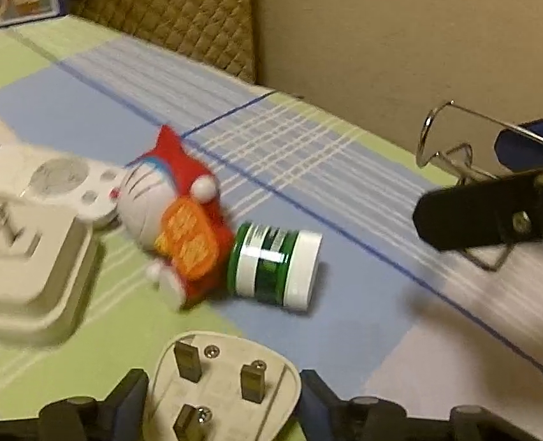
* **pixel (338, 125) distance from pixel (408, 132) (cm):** 55.7
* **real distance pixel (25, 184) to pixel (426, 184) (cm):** 22.0
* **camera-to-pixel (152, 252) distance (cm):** 21.3
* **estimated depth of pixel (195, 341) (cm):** 15.0
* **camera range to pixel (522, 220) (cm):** 10.8
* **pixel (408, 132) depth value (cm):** 81.6
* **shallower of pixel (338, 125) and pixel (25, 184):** pixel (25, 184)
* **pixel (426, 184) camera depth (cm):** 26.4
